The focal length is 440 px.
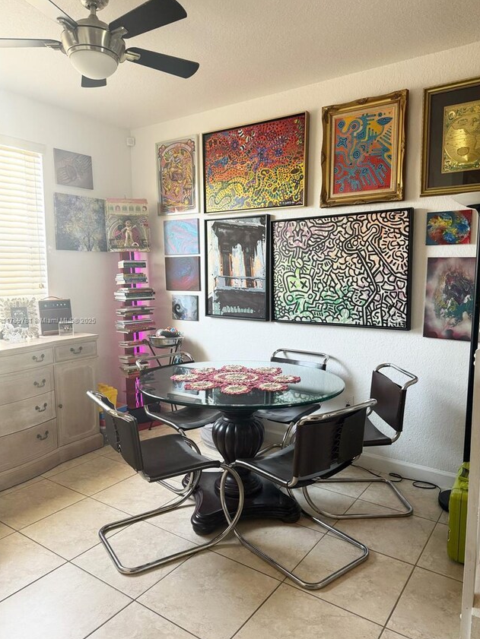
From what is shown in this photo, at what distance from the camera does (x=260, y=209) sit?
3.45 meters

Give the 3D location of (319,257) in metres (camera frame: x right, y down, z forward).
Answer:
(0.58, -0.46, 3.20)

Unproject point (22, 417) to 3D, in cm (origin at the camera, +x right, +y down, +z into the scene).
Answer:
(-145, 65, 291)

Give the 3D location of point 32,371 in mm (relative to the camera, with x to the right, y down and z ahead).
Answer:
(-1419, 359, 2984)

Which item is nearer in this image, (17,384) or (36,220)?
(17,384)

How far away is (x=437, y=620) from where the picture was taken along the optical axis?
1723 mm

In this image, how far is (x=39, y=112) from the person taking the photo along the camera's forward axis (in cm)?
346

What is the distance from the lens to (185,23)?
232 centimetres

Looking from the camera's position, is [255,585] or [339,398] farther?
[339,398]

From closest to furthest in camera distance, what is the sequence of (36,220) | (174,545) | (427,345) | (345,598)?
(345,598) < (174,545) < (427,345) < (36,220)

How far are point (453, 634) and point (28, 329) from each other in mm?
3019

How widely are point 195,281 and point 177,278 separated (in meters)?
0.21

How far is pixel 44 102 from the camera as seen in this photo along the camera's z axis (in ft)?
11.4

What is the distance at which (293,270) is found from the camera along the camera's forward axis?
332 centimetres

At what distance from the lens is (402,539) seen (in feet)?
7.38

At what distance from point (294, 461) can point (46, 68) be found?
2.87 metres

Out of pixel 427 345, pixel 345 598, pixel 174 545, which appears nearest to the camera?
pixel 345 598

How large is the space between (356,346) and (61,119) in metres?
3.01

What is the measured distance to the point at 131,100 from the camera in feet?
11.3

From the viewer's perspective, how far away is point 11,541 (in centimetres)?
226

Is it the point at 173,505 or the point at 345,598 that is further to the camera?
the point at 173,505

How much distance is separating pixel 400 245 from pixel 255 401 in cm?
149

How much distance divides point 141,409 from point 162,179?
2.11m
